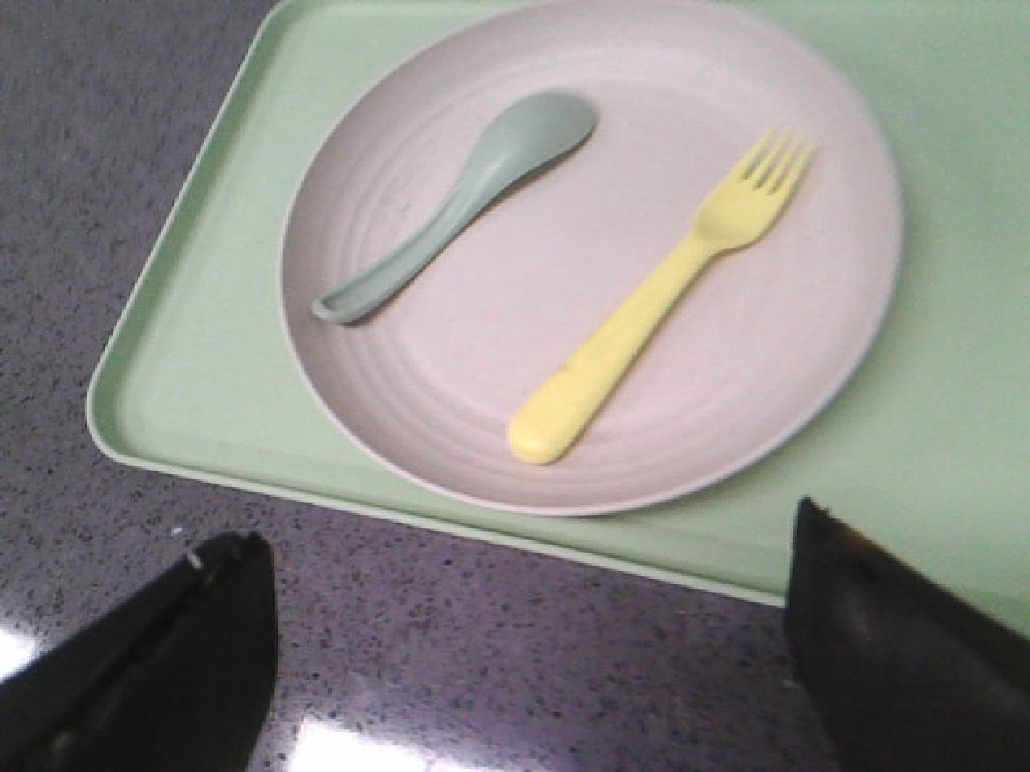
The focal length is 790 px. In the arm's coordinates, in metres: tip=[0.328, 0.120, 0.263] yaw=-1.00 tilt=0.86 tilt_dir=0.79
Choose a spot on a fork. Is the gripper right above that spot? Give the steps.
Fork: pixel (749, 200)
Where the gripper would land: (653, 682)
Gap right in the picture ~ 0.053 m
Gap up in the picture ~ 0.166 m
Picture right, in the arm's axes = (cos(yaw), sin(yaw)) = (cos(-1.00), sin(-1.00)) = (0.540, -0.841)
Picture up, in the arm's axes = (-sin(yaw), cos(yaw)) = (0.841, 0.540)
Move = gap right * picture right + gap up * picture up = 0.053 * (0.540, -0.841) + 0.166 * (0.841, 0.540) = (0.168, 0.045) m
Goal = tip + move = (0.328, 0.120) + (0.168, 0.045) = (0.496, 0.165) m
Distance to move = sqrt(0.168**2 + 0.045**2) = 0.174 m
Lined up (within 0.02 m)? 0.174 >= 0.02, so no
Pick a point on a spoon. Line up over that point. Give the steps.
Spoon: pixel (544, 124)
Where the gripper would land: (653, 682)
Gap right in the picture ~ -0.020 m
Gap up in the picture ~ 0.206 m
Picture right, in the arm's axes = (cos(yaw), sin(yaw)) = (cos(-1.00), sin(-1.00)) = (0.540, -0.841)
Picture up, in the arm's axes = (-sin(yaw), cos(yaw)) = (0.841, 0.540)
Move = gap right * picture right + gap up * picture up = -0.020 * (0.540, -0.841) + 0.206 * (0.841, 0.540) = (0.162, 0.128) m
Goal = tip + move = (0.328, 0.120) + (0.162, 0.128) = (0.490, 0.248) m
Distance to move = sqrt(0.162**2 + 0.128**2) = 0.206 m
Lined up before the move (within 0.02 m)? 0.206 >= 0.02, so no
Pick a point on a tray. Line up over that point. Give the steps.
Tray: pixel (918, 454)
Where the gripper would land: (653, 682)
Gap right in the picture ~ 0.088 m
Gap up in the picture ~ 0.063 m
Picture right, in the arm's axes = (cos(yaw), sin(yaw)) = (cos(-1.00), sin(-1.00)) = (0.540, -0.841)
Picture up, in the arm's axes = (-sin(yaw), cos(yaw)) = (0.841, 0.540)
Move = gap right * picture right + gap up * picture up = 0.088 * (0.540, -0.841) + 0.063 * (0.841, 0.540) = (0.101, -0.040) m
Goal = tip + move = (0.328, 0.120) + (0.101, -0.040) = (0.429, 0.080) m
Distance to move = sqrt(0.101**2 + (-0.040)**2) = 0.109 m
Lined up before the move (within 0.02 m)? 0.109 >= 0.02, so no
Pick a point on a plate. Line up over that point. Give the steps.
Plate: pixel (688, 81)
Where the gripper would land: (653, 682)
Gap right in the picture ~ 0.038 m
Gap up in the picture ~ 0.225 m
Picture right, in the arm's axes = (cos(yaw), sin(yaw)) = (cos(-1.00), sin(-1.00)) = (0.540, -0.841)
Picture up, in the arm's axes = (-sin(yaw), cos(yaw)) = (0.841, 0.540)
Move = gap right * picture right + gap up * picture up = 0.038 * (0.540, -0.841) + 0.225 * (0.841, 0.540) = (0.210, 0.090) m
Goal = tip + move = (0.328, 0.120) + (0.210, 0.090) = (0.538, 0.210) m
Distance to move = sqrt(0.210**2 + 0.090**2) = 0.228 m
Lined up before the move (within 0.02 m)? 0.228 >= 0.02, so no
